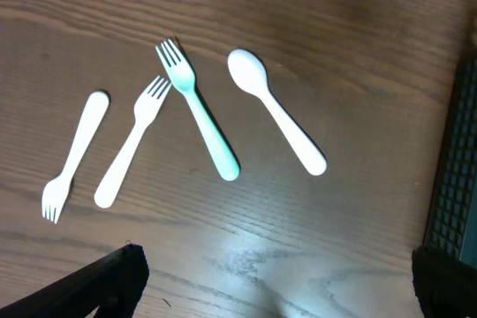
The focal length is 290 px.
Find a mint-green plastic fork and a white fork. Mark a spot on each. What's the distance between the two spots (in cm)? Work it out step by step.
Mint-green plastic fork: at (174, 62), depth ≈ 30.6 cm
White fork: at (153, 96), depth ≈ 31.0 cm
Offset across the image ≈ 4.4 cm
Depth offset = 31.0 - 30.6 = 0.4 cm
Total distance = sqrt(offset across the image^2 + depth offset^2) = sqrt(4.4^2 + 0.4^2) = 4.4 cm
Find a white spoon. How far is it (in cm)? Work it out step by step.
Pixel: (247, 70)
Opposite edges: (233, 50), (316, 175)
Apparent size = sqrt((316 - 233)^2 + (175 - 50)^2) = 150 px
Real size ≈ 16.0 cm
Depth = focal length * real size / apparent size = 290 * 16.0 / 150 = 30.9 cm
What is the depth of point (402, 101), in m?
0.30
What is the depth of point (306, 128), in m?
0.31
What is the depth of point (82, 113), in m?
0.32
